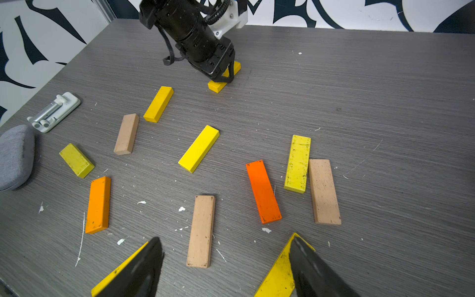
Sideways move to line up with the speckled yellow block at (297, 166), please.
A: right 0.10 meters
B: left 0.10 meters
A: right 0.10 meters
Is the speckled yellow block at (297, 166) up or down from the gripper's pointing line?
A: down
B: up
A: down
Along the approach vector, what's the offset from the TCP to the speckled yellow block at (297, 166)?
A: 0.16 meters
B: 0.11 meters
A: 0.16 meters
